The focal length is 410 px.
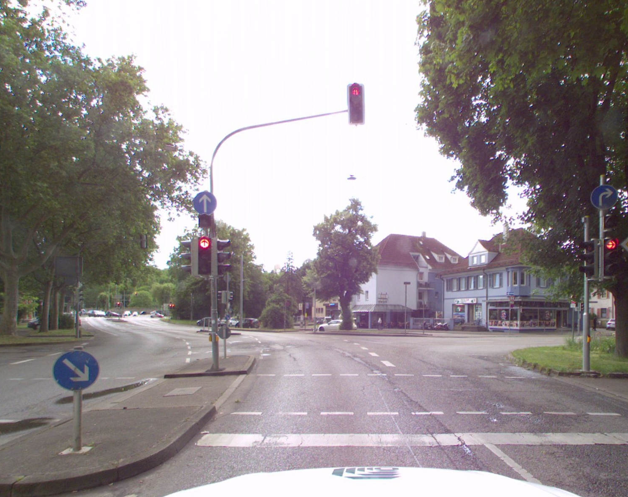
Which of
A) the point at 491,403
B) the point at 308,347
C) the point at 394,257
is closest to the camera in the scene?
the point at 491,403

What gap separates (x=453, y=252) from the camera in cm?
6433

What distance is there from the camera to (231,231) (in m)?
74.7

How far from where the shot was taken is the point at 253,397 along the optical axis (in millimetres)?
7273

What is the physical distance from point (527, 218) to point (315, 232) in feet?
73.7

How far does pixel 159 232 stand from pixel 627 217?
1403 inches

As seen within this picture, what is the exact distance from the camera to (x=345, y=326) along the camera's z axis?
38152 mm

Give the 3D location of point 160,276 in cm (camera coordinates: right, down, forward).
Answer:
(-1975, 395, 5620)

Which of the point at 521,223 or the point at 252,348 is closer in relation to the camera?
the point at 521,223

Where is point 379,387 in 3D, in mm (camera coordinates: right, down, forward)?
(1393, 2848, 8155)

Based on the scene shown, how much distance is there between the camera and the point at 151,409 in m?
6.00

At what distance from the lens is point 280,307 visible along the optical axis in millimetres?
43674

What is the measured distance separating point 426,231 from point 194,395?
62388 mm

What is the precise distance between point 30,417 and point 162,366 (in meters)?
6.37

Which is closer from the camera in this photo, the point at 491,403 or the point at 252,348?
the point at 491,403

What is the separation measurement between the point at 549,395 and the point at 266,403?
17.4ft

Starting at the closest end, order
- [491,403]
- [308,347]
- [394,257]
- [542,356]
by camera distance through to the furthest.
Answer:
[491,403]
[542,356]
[308,347]
[394,257]

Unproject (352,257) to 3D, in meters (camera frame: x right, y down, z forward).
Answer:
(3.35, 0.77, 34.68)

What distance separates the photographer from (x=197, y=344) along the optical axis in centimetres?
2285

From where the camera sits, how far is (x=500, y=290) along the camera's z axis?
4331 cm

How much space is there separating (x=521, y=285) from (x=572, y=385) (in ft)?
119

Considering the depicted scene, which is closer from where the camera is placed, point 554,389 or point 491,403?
point 491,403

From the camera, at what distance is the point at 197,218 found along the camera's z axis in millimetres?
10296
